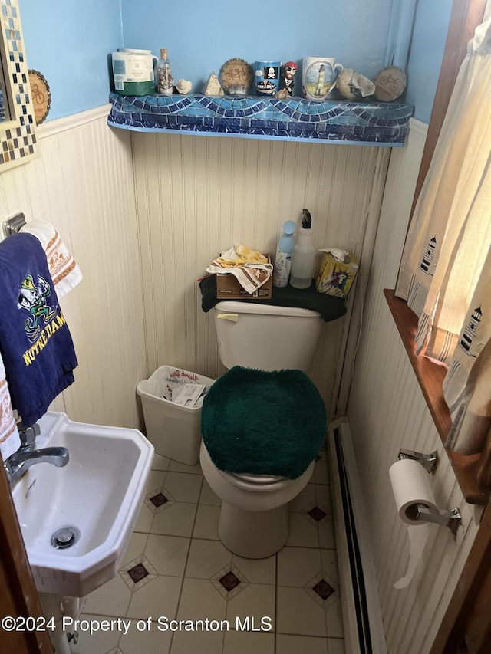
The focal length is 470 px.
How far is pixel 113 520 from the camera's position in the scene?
107 cm

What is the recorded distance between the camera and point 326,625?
4.81ft

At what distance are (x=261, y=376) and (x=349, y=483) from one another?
1.61ft

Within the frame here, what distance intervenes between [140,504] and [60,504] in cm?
23

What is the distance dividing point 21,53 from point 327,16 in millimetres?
990

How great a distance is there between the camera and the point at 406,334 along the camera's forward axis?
1.12 metres

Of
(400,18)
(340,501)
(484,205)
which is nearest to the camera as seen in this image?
(484,205)

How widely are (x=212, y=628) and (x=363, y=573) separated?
490 millimetres

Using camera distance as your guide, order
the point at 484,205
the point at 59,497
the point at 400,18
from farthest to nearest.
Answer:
1. the point at 400,18
2. the point at 59,497
3. the point at 484,205

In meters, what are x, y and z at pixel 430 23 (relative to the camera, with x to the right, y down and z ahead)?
(0.50, -0.82, 1.27)

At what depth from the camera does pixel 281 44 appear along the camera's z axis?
1501mm

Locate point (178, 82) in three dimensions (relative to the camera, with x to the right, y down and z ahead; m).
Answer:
(-0.21, -0.78, 1.50)

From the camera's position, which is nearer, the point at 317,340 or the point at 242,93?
the point at 242,93

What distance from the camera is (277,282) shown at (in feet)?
5.75

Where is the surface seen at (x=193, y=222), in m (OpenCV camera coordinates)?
(-0.20, -0.40, 1.80)

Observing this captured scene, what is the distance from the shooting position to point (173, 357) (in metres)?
2.10

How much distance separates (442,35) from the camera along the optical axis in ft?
3.84

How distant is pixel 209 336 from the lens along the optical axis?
2021mm

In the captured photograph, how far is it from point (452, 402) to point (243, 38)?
1.31 m

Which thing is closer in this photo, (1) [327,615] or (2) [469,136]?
(2) [469,136]

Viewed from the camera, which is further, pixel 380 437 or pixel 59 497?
pixel 380 437

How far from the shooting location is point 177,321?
2.00 meters

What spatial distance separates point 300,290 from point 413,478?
0.94 metres
